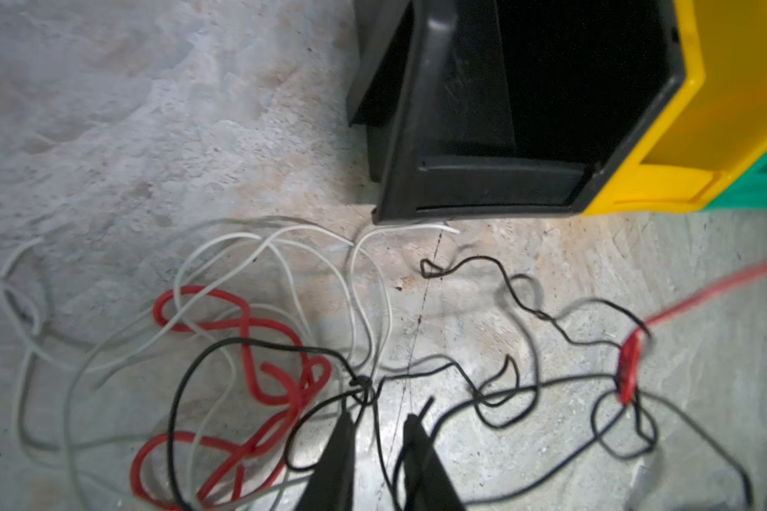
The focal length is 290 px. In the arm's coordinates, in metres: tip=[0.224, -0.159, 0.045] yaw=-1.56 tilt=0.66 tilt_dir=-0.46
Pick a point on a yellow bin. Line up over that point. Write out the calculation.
Yellow bin: at (708, 158)
Where the gripper would land: (342, 389)
Offset right in the image: about 0.231 m
Offset up in the image: about 0.122 m
Image right, in the arm's axes = (cos(yaw), sin(yaw)) = (cos(-1.56), sin(-1.56)) = (0.011, -1.000)
Image up, in the arm's axes = (-sin(yaw), cos(yaw)) = (1.000, 0.011)
Move = offset right * image right + offset up * image up = 0.231 * (0.011, -1.000) + 0.122 * (1.000, 0.011) = (0.125, -0.230) m
Goal = tip + move = (0.224, -0.159) + (0.125, -0.230) = (0.349, -0.389) m
Length of the move = sqrt(0.125^2 + (-0.230)^2) = 0.262 m
Lined up already (within 0.02 m)? 0.262 >= 0.02, so no
